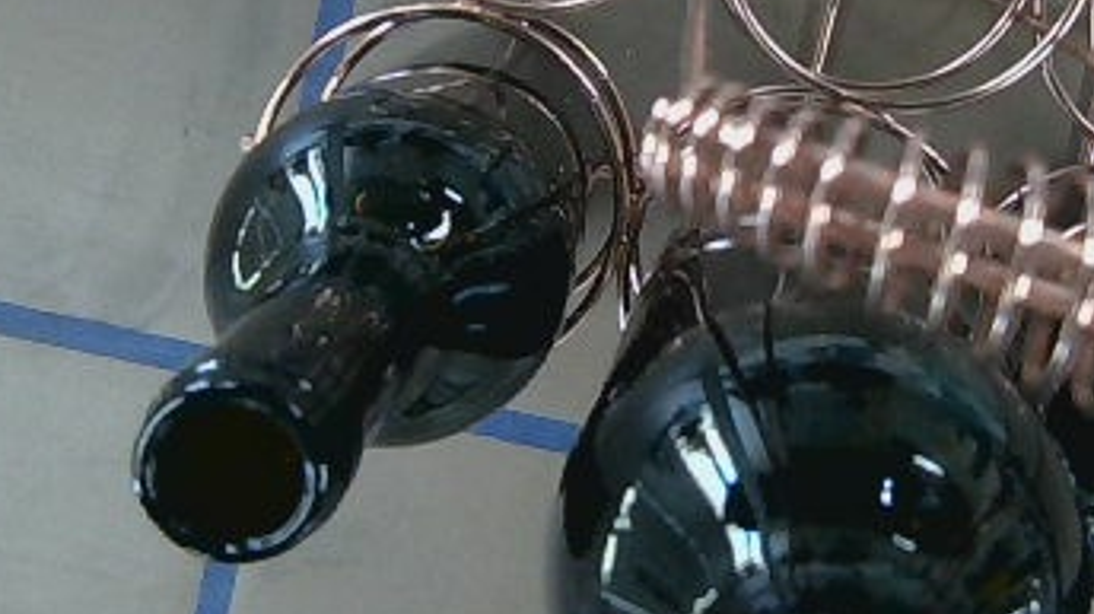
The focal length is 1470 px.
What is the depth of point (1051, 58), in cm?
44.5
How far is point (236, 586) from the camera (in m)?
0.454
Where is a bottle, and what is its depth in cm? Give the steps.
Pixel: (389, 249)
Edge pixels: (246, 156), (434, 436)
Span in pixels = sqrt((434 - 246)^2 + (436 - 156)^2) = 337 px
Physical span: about 6.3 cm
Distance = focal length * physical span / span in pixels = 1470 * 6.3 / 337 = 27.5 cm
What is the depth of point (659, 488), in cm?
18.9
